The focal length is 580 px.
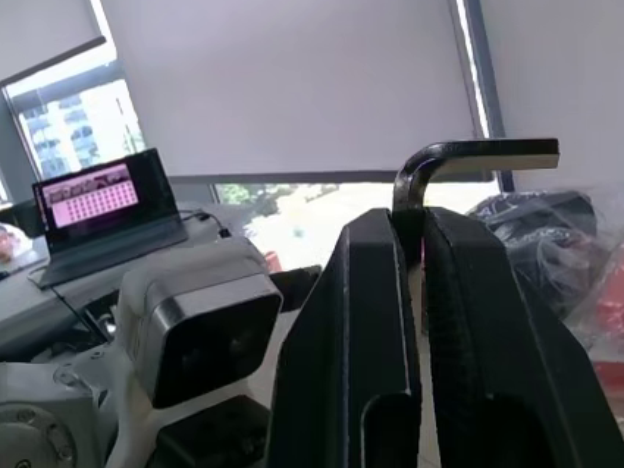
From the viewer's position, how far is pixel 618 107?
709 mm

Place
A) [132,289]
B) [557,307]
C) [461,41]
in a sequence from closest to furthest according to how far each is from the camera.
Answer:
1. [132,289]
2. [557,307]
3. [461,41]

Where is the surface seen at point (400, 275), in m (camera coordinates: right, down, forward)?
(0.011, 0.005, 0.074)

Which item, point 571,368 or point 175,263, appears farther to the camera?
point 175,263

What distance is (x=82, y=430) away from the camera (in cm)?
23.9

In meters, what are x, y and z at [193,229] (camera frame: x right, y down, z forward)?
(-0.249, -0.010, 1.235)

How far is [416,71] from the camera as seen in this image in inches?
35.02

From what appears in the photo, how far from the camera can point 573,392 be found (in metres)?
0.061

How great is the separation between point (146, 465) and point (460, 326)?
0.166 m

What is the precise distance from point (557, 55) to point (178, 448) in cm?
72.3

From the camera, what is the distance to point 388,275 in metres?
0.073

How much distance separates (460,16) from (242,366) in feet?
2.381

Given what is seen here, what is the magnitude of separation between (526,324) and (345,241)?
27 millimetres

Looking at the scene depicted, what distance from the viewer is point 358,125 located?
3.293ft

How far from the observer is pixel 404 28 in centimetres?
87.2

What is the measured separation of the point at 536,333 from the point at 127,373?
170mm

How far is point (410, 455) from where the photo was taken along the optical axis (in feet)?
0.203

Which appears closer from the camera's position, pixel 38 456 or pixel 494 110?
pixel 38 456

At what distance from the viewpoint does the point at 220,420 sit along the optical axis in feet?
0.675

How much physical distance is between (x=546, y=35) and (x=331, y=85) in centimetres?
38.4

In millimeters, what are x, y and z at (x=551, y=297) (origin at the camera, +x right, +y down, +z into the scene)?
(202, 53, 487)

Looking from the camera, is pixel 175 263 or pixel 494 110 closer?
pixel 175 263

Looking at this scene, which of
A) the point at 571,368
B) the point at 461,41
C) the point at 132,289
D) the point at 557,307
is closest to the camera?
the point at 571,368
